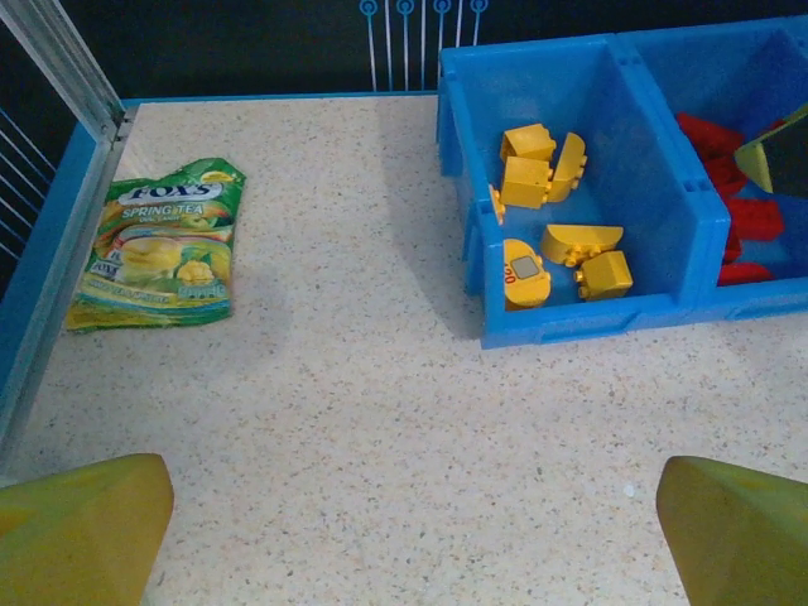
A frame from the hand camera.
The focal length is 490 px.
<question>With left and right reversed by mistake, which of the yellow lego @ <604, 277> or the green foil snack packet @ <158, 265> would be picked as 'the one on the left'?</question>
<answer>the yellow lego</answer>
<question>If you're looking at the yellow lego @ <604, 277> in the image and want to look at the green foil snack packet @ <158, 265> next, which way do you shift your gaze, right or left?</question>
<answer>left</answer>
